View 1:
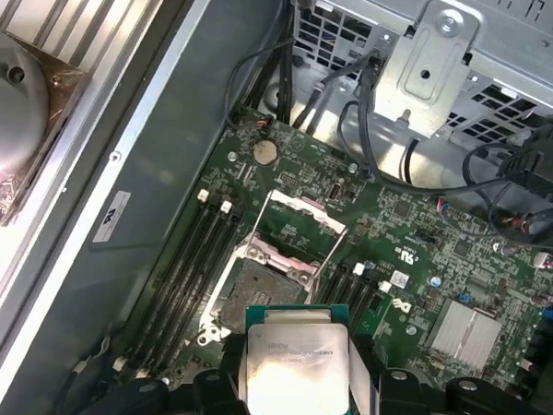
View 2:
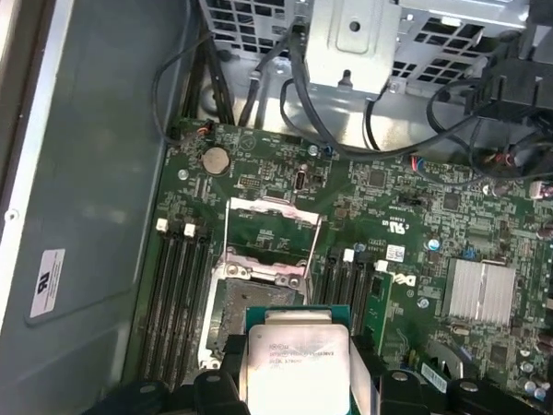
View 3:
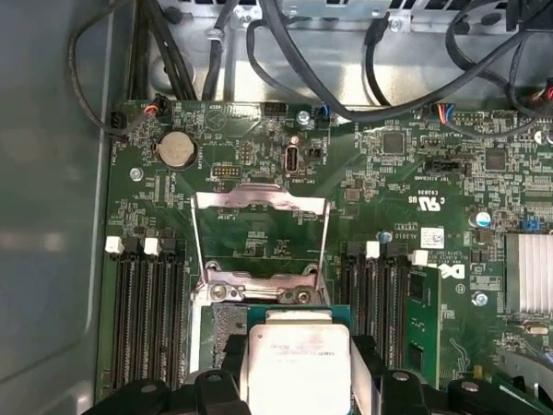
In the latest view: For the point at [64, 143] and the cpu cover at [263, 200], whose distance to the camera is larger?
Looks like the cpu cover at [263, 200].
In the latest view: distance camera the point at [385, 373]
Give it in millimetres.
Roughly 114 mm.
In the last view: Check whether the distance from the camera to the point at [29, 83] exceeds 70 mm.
Yes.
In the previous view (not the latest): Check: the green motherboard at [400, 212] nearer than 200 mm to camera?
No.
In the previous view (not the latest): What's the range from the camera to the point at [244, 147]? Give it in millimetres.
Maybe 280 mm.
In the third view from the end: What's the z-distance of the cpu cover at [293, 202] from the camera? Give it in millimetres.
About 260 mm.
